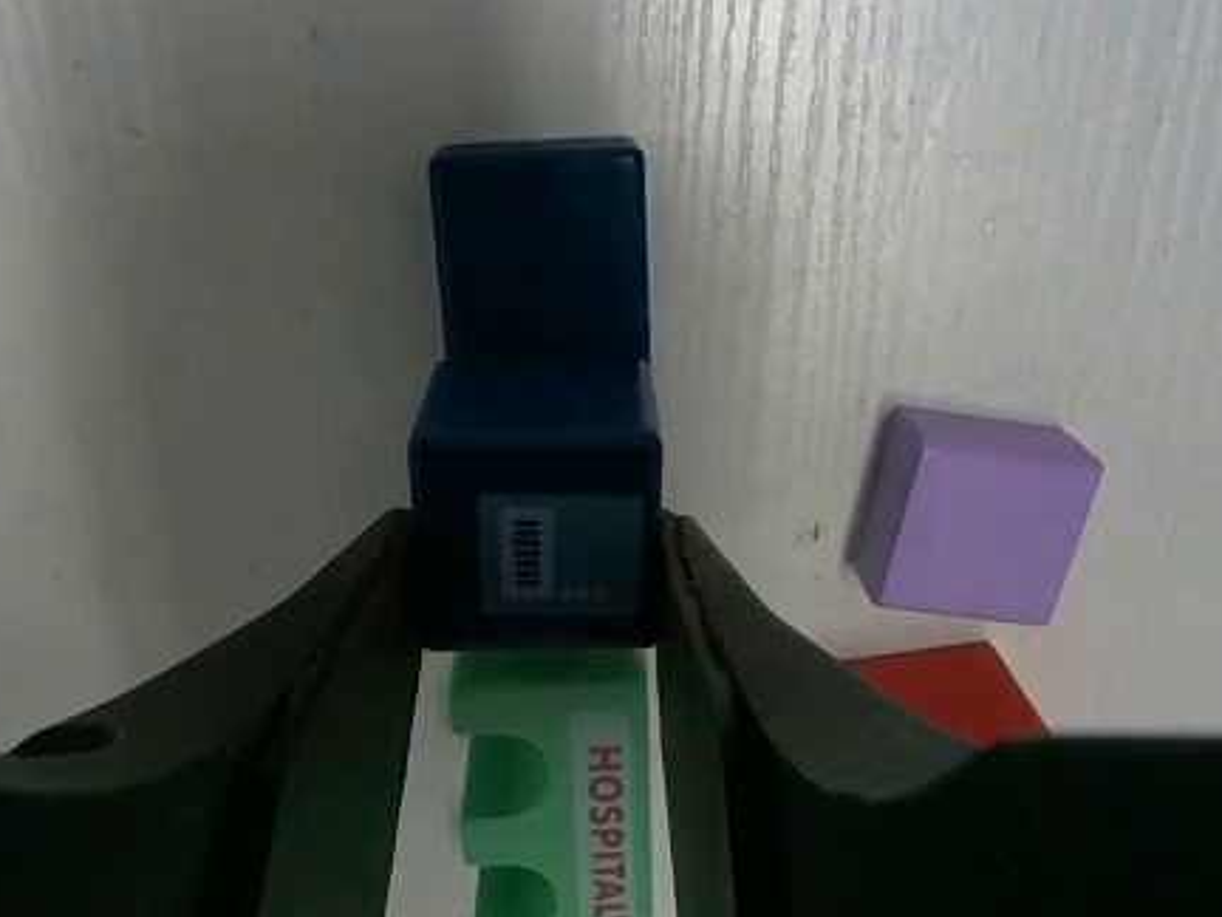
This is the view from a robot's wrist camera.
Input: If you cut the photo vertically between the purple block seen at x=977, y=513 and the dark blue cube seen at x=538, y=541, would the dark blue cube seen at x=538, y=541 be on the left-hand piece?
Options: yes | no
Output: yes
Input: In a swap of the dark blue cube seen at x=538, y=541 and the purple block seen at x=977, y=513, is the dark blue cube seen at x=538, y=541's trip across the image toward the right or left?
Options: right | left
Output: right
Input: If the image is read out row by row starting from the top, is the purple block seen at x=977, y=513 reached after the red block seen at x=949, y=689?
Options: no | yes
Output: no
